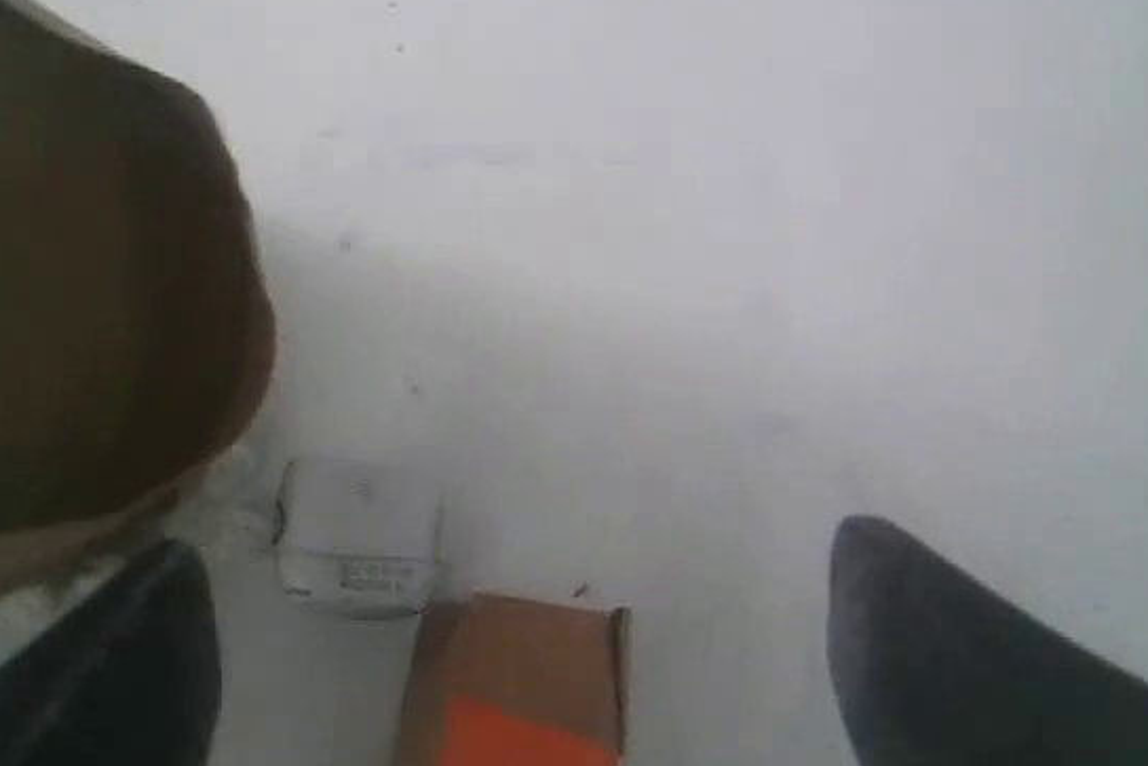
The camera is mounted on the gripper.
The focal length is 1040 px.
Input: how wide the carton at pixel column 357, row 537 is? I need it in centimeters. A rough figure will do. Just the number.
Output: 5
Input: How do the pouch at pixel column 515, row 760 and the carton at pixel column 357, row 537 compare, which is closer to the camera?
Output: pouch
